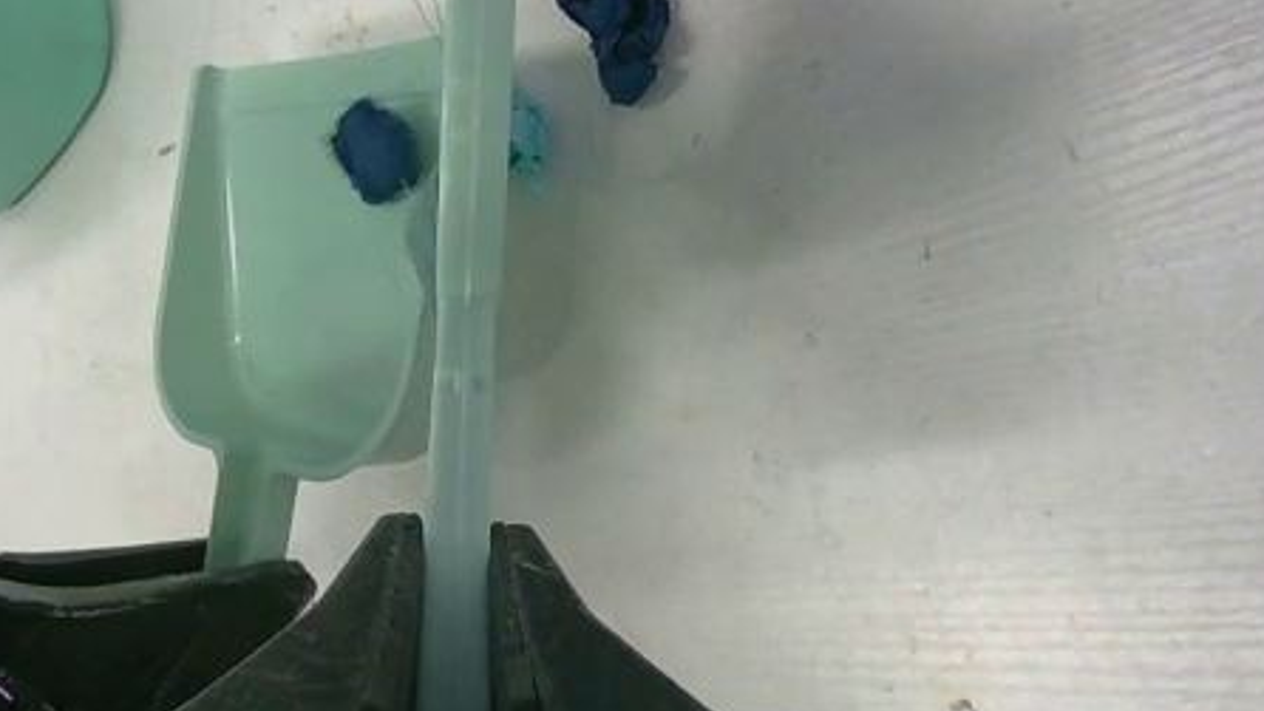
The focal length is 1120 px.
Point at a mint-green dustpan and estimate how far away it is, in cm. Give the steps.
Location: (293, 290)
Endpoints: (274, 555), (310, 60)
Size in pixels = √((310 − 274)² + (555 − 60)²) = 496 px
Real size ≈ 16.3 cm
Depth = focal length × real size ÷ size in pixels = 1120 × 16.3 ÷ 496 = 36.8 cm
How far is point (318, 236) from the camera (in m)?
0.369
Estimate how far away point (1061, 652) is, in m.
0.262
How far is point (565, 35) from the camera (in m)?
0.333
